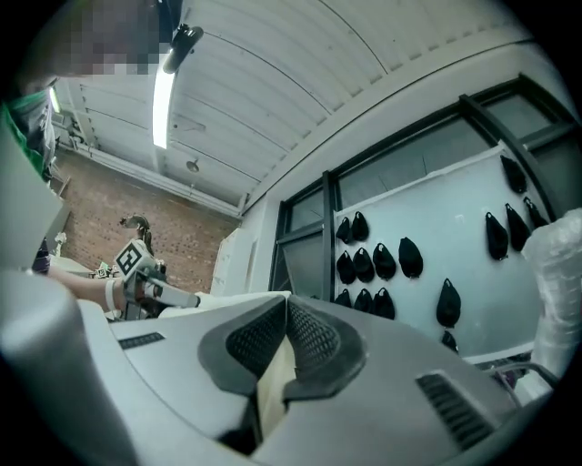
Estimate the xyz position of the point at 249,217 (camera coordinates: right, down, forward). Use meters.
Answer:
(-0.747, -0.187, 2.555)

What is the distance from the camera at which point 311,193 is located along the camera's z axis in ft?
6.40

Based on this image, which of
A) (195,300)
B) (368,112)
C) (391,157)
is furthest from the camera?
(391,157)

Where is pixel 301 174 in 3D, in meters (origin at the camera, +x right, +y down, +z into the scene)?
(0.164, -0.691, 1.696)

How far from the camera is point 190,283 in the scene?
6.572 feet

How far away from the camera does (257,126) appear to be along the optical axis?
1.40 m

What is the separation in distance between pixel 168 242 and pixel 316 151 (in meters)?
2.71

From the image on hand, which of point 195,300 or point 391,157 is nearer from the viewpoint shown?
point 195,300

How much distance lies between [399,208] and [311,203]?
46.92 inches

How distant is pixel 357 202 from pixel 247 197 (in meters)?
2.13

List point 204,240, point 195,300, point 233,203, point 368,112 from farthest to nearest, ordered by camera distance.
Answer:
point 233,203 > point 204,240 > point 368,112 > point 195,300

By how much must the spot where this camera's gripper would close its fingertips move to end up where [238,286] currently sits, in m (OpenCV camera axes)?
(-0.591, 0.647, 1.406)

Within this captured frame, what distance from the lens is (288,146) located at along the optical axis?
64.68 inches

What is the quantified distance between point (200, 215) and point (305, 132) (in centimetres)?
234.6

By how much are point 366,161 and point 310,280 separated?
1501mm

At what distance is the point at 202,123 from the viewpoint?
131.4 cm

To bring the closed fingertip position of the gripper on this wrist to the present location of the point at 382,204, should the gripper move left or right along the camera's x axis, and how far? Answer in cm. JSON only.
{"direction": "right", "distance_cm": 78.8}

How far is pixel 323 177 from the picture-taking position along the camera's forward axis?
5.184ft

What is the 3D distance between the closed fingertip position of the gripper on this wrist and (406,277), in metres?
1.02

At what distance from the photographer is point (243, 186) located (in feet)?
8.08

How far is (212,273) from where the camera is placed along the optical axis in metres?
2.29

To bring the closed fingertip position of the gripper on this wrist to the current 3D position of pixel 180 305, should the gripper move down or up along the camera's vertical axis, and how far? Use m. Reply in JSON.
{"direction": "down", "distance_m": 0.087}

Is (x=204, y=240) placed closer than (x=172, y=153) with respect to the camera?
No

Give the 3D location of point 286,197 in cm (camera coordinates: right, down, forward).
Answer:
(-3.0, -48.8, 220.5)

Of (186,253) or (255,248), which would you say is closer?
(255,248)

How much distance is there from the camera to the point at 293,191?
203.3cm

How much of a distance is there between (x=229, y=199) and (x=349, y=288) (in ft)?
9.24
